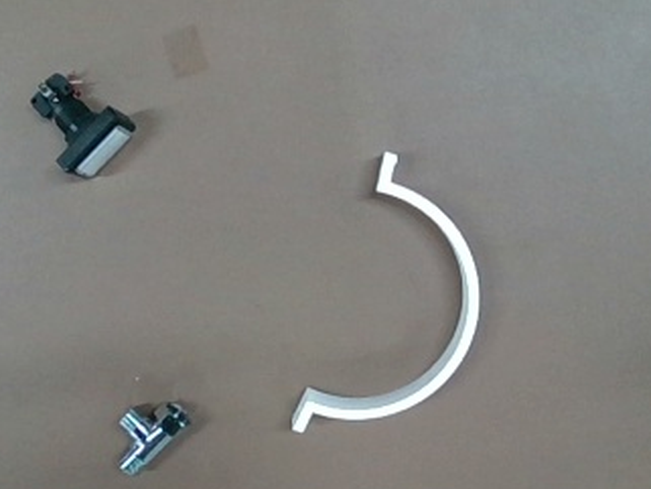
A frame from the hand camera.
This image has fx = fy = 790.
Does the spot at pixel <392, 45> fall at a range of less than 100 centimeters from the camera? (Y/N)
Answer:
Y
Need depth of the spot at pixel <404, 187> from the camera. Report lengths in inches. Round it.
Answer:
21 inches
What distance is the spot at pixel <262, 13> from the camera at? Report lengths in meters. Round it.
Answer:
0.52 meters
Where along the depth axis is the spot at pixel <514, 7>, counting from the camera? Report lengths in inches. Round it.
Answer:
21 inches
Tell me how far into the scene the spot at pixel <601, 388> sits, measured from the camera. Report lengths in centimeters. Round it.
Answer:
54 centimeters
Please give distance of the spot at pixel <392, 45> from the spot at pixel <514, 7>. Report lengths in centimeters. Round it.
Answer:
8 centimeters
